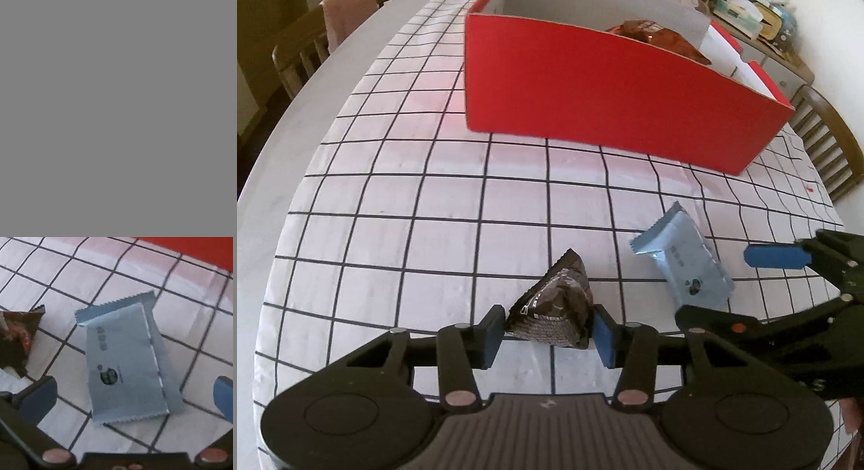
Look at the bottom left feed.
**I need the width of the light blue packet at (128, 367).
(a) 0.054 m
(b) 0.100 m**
(a) 0.054 m

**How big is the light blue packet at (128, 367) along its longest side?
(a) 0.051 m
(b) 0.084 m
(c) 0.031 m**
(b) 0.084 m

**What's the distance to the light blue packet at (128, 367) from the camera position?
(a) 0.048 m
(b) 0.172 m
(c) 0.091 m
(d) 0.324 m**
(b) 0.172 m

